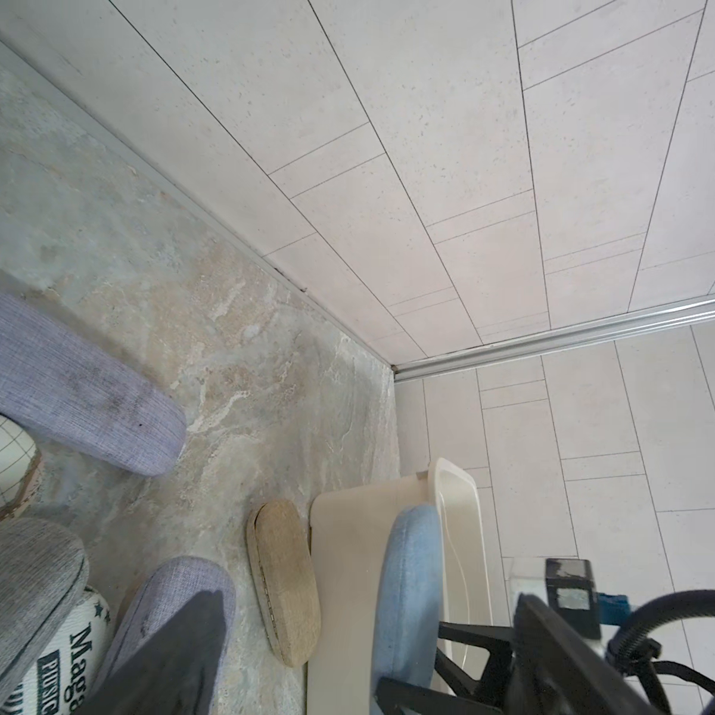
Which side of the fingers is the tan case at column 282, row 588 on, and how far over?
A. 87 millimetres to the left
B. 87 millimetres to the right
A. 87 millimetres to the left
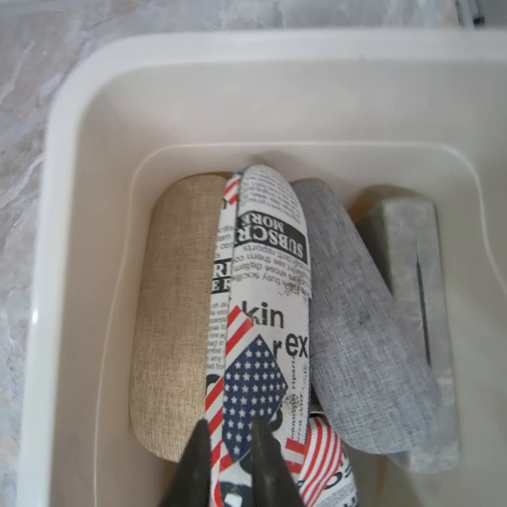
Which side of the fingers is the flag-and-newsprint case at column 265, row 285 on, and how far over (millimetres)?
16 millimetres to the right
